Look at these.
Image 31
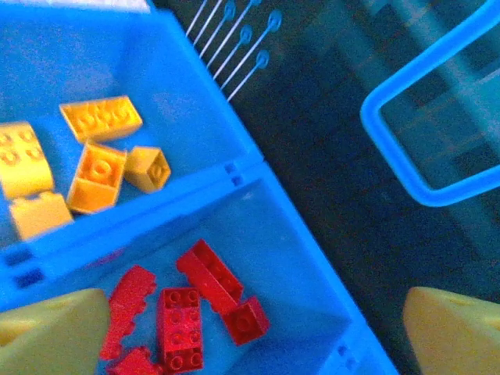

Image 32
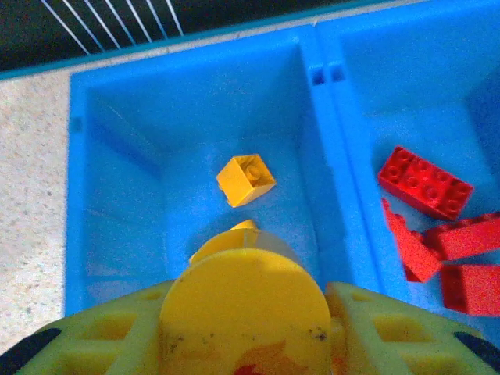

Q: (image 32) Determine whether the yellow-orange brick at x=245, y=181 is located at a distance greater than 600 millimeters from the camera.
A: No
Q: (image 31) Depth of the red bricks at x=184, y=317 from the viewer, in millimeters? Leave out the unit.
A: 246
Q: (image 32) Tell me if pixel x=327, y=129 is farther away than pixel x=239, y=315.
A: Yes
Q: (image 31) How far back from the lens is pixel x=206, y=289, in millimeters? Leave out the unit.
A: 267
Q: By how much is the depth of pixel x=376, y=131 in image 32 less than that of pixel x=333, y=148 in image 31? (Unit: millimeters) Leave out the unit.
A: 87
